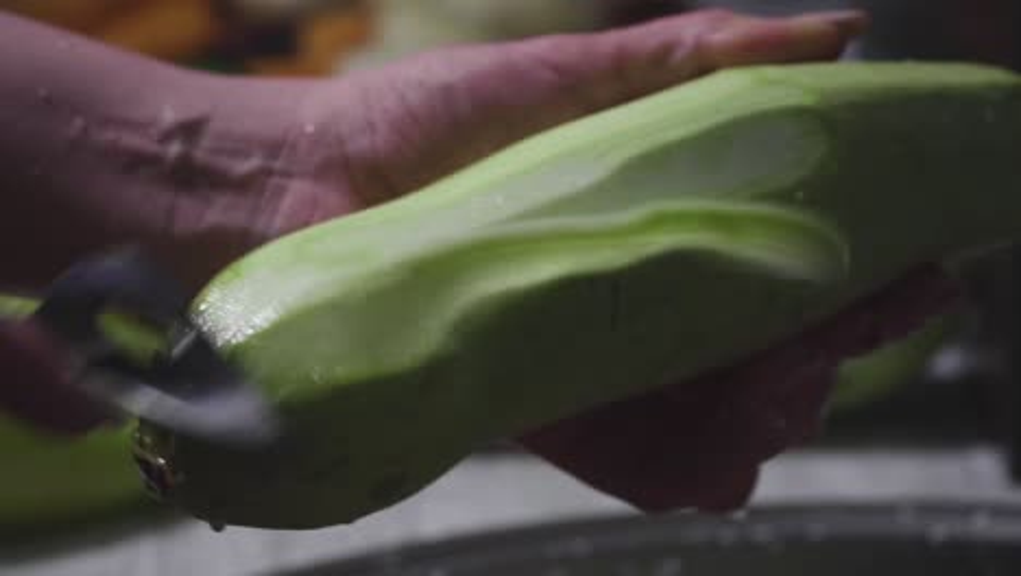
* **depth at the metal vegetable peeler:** 547 mm
